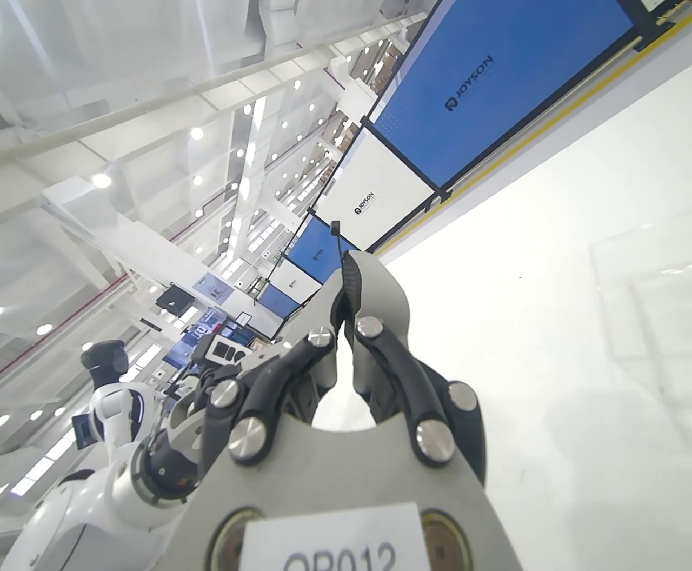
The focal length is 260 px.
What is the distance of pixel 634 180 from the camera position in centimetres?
22.4

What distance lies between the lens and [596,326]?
0.585 feet

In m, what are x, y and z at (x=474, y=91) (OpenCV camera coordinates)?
(0.898, -1.303, 1.761)

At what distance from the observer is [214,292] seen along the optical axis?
171.51 inches

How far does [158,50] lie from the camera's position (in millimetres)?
3615

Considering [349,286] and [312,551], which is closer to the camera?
[312,551]

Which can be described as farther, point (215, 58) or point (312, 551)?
point (215, 58)

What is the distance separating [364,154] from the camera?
2.430 meters

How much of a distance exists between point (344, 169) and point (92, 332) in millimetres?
6042

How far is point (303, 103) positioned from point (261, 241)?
3.683m

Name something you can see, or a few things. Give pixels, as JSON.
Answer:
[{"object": "zip tie", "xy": [339, 242]}]

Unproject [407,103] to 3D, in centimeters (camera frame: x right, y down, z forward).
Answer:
(46.9, -137.3, 198.4)

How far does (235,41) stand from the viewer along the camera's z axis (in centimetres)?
443.4

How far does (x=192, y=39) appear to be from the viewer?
12.701 feet

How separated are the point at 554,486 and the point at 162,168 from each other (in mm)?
5851

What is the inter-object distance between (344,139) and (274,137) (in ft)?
5.715

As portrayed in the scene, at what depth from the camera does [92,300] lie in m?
4.658

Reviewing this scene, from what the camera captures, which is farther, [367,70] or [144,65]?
[367,70]
